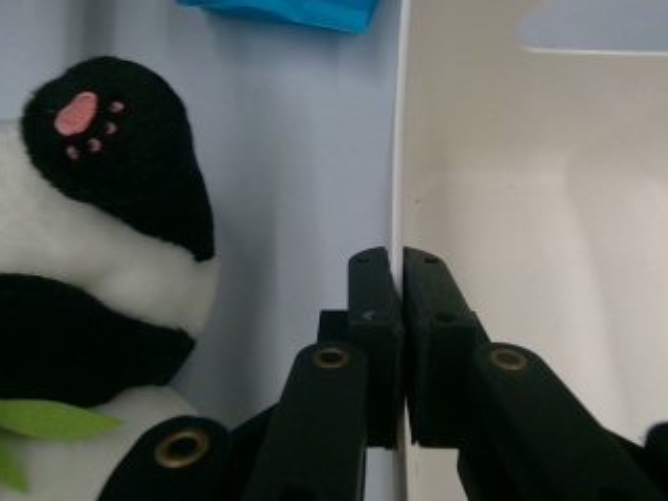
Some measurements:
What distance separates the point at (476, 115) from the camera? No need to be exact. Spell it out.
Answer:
twenty-three centimetres
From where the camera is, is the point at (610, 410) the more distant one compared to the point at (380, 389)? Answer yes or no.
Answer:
yes
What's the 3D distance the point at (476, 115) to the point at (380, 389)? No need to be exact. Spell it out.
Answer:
nineteen centimetres
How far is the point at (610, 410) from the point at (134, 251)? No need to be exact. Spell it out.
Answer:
twenty-two centimetres
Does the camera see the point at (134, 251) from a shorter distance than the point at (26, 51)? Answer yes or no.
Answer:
yes
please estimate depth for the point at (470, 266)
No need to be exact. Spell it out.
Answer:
twenty-four centimetres
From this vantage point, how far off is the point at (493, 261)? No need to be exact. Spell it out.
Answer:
twenty-four centimetres
